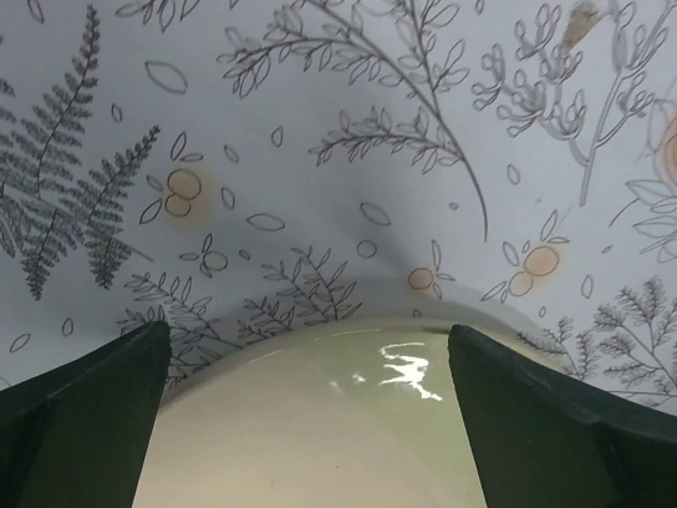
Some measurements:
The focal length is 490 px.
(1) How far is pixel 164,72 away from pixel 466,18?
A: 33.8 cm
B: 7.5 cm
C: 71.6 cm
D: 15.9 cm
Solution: B: 7.5 cm
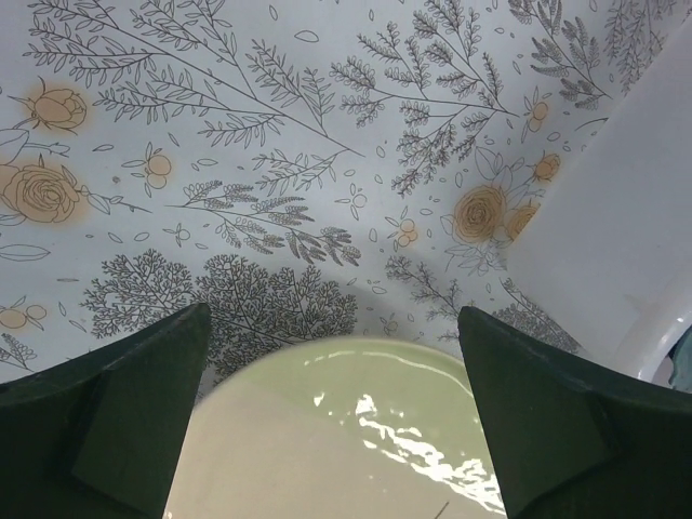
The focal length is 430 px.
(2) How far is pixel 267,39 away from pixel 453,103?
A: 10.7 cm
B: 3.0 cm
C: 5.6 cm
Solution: A: 10.7 cm
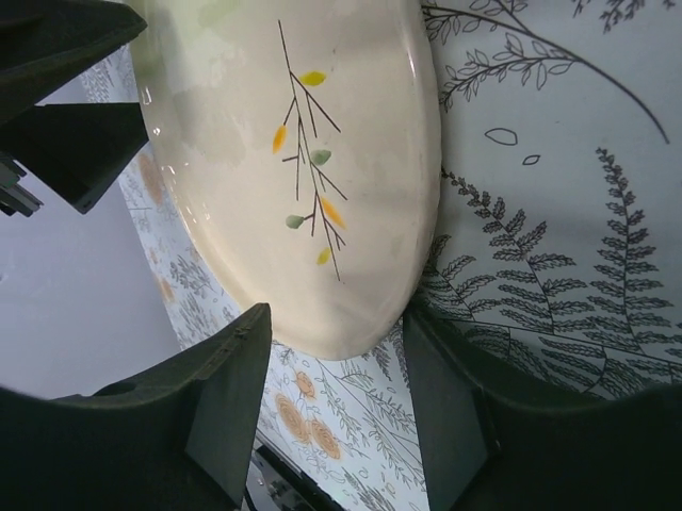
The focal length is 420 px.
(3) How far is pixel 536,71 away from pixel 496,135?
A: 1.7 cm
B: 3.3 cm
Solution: A: 1.7 cm
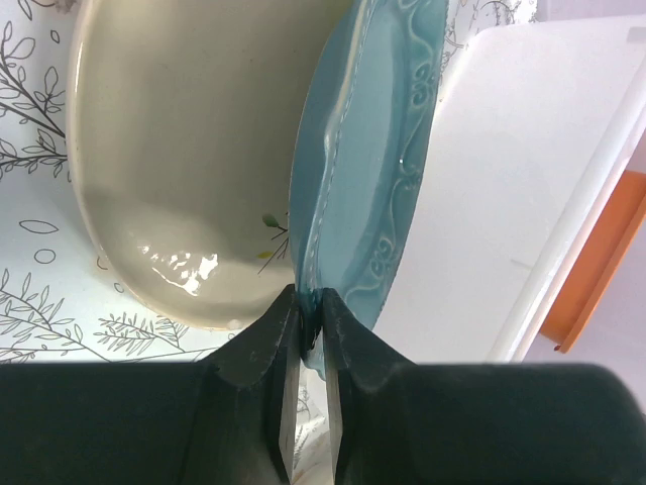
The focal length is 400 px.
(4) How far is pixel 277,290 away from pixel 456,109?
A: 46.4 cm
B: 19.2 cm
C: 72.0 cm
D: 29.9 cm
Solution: B: 19.2 cm
